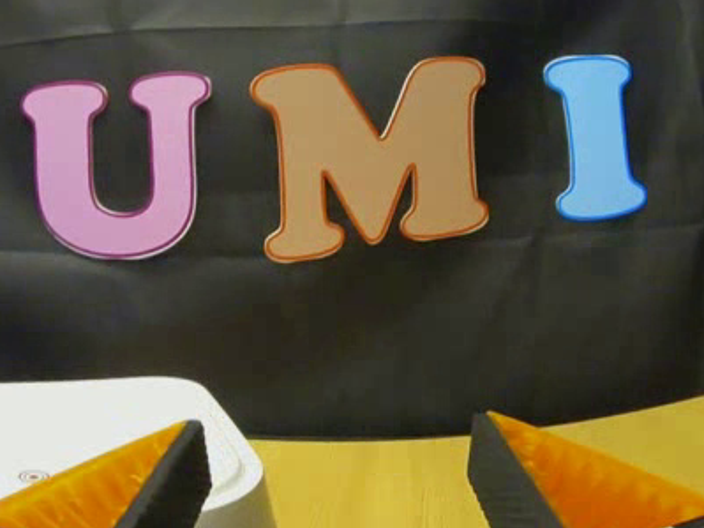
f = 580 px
sensor-to-spot at pixel (x=618, y=346) distance - 79 cm
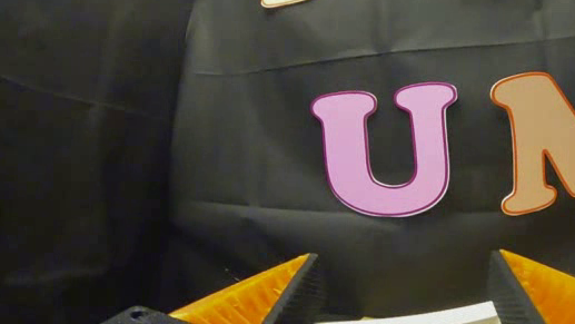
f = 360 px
sensor-to-spot at pixel (x=204, y=85) distance - 88 cm
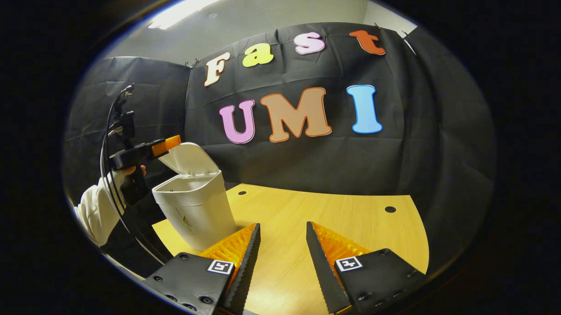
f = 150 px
sensor-to-spot at pixel (x=390, y=229) distance - 36 cm
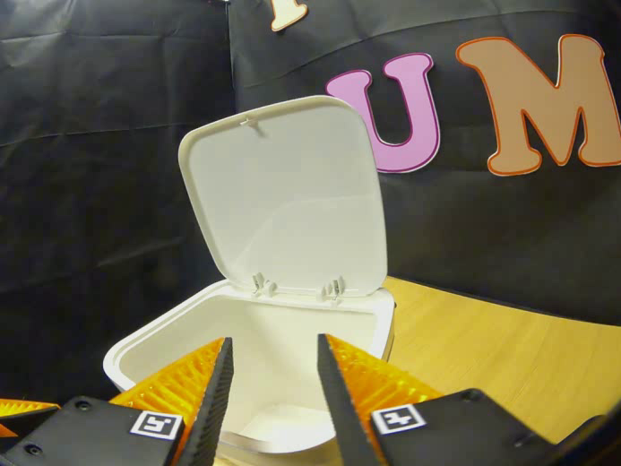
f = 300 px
sensor-to-lid near (x=286, y=194) distance - 24 cm
